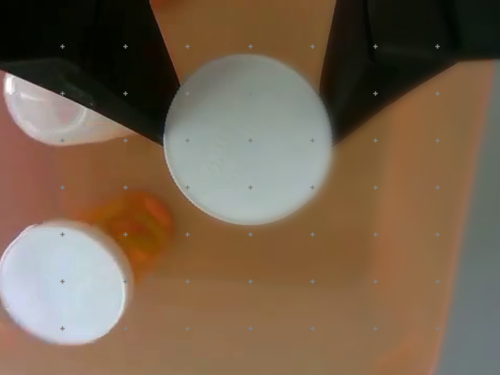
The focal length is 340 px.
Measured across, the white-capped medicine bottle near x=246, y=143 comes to 46 millimetres.
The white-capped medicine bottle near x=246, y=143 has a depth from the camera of 93 millimetres.
